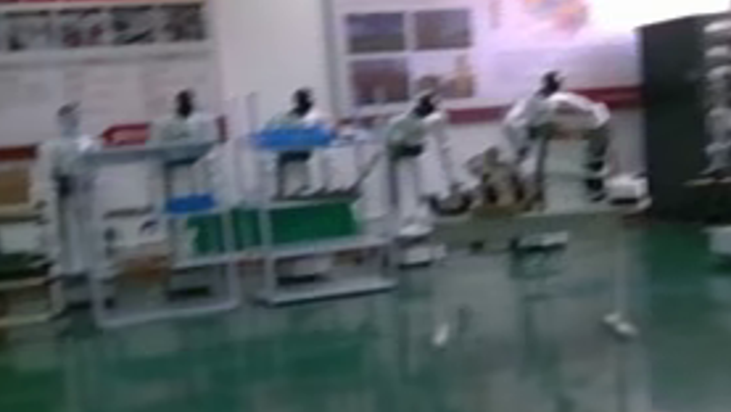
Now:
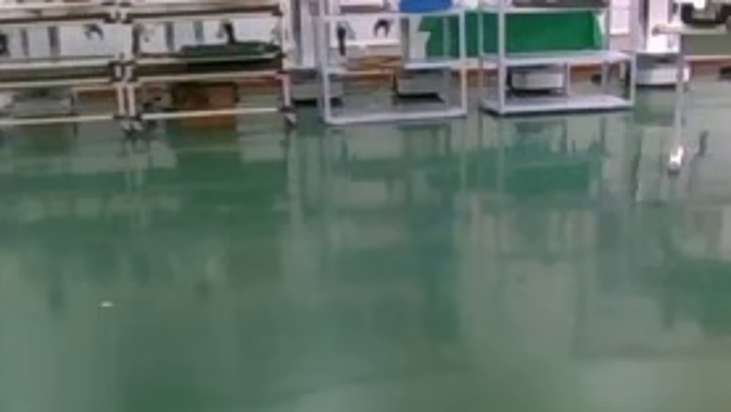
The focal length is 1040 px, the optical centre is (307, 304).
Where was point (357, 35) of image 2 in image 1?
[124, 237]
